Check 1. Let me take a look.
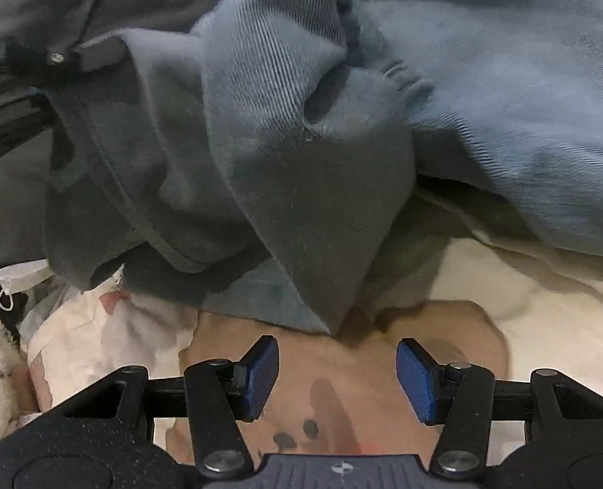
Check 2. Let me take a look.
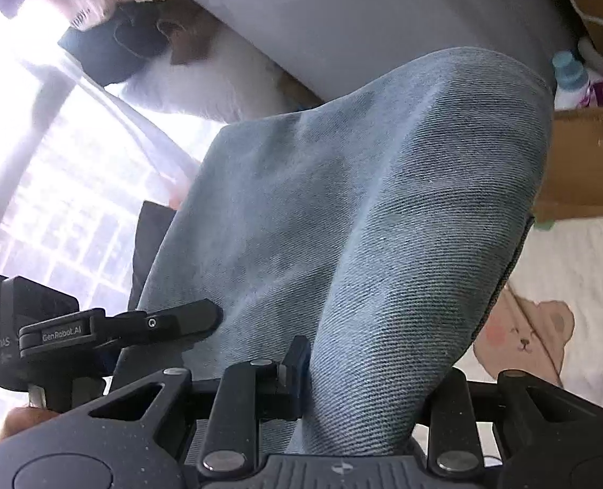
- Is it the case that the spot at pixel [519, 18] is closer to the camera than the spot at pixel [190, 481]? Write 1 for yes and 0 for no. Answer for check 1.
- 0
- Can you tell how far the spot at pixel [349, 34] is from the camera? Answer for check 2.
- Around 57.5 centimetres.
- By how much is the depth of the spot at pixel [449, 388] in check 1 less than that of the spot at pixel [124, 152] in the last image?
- 81.2 centimetres.
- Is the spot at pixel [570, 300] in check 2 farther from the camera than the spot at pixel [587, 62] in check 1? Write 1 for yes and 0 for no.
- 1
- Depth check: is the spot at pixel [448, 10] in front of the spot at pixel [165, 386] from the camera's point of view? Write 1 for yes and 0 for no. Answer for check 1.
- 0
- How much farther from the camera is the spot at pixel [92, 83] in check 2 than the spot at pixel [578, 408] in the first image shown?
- 73.2 centimetres.
